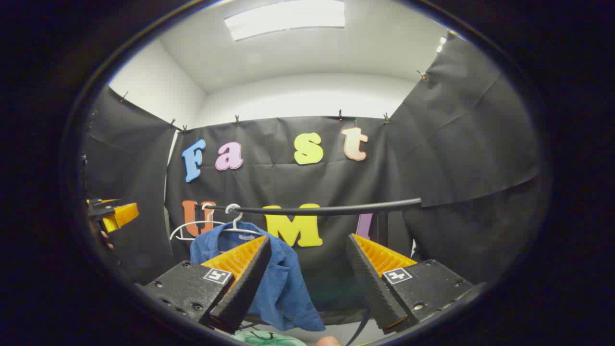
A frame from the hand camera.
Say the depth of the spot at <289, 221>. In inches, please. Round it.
33
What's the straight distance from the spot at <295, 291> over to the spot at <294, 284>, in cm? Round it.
3
